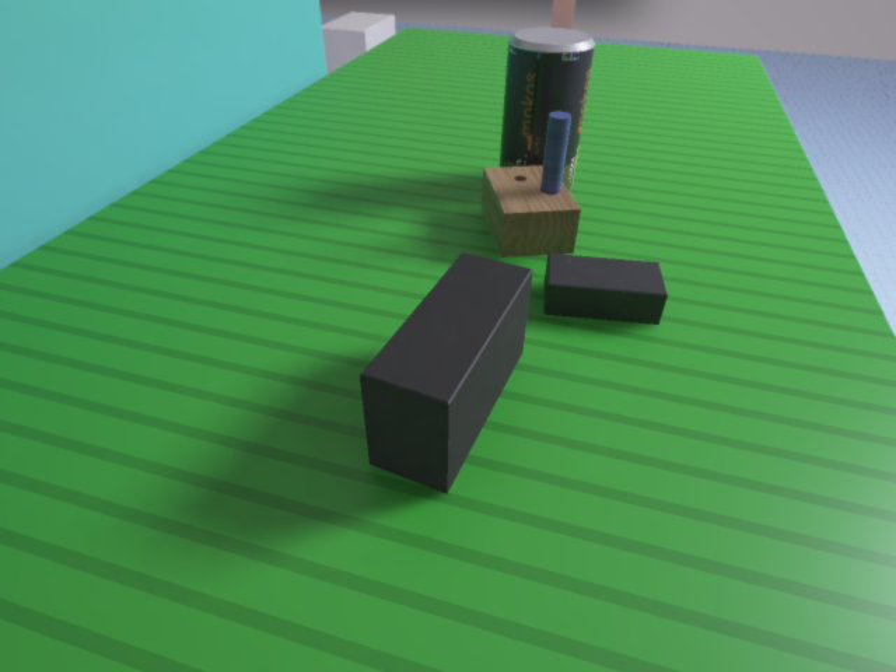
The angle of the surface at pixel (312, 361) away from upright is 90 degrees.
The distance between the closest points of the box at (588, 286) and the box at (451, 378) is 4.2 centimetres.
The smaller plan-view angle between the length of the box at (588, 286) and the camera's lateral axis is 8 degrees.
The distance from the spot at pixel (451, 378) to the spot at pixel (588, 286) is 15.2 centimetres.
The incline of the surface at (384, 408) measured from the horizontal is 90 degrees.
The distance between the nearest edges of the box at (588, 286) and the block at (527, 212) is 3.5 centimetres.
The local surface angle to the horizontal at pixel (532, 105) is 90 degrees.
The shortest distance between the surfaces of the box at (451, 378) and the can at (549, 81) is 19.4 centimetres.
